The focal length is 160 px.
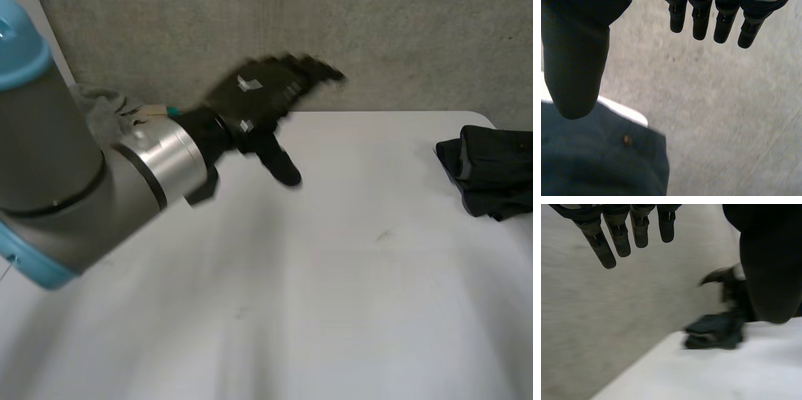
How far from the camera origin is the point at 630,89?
1.710 ft

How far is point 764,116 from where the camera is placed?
24.47 inches

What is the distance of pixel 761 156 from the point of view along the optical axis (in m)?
0.681

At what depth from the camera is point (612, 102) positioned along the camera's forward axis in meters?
0.509

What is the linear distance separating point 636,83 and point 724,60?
30.2cm

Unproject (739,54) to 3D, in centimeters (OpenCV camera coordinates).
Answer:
(23.1, -13.9, 53.4)

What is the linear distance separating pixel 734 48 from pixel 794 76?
0.269m

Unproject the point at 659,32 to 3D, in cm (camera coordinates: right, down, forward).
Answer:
(-3.2, -19.1, 48.1)

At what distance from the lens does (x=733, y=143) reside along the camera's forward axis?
0.640m

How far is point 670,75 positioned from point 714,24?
0.690ft

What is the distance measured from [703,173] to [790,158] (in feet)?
1.318

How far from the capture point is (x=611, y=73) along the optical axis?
0.498 m

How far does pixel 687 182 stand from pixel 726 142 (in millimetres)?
234

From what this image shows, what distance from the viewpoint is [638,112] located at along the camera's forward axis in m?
0.546

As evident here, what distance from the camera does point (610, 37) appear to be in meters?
0.467

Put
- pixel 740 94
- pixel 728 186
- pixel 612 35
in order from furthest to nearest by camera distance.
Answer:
pixel 728 186 → pixel 740 94 → pixel 612 35

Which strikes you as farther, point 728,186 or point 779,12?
point 728,186

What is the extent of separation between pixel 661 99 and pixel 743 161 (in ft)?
1.481

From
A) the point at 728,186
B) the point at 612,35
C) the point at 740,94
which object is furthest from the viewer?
the point at 728,186

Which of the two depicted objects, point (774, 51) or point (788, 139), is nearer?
point (774, 51)

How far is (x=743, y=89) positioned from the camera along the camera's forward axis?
1.885ft

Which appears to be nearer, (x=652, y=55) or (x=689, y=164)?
(x=652, y=55)

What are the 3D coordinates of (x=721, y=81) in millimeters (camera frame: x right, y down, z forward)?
(177, -53, 554)
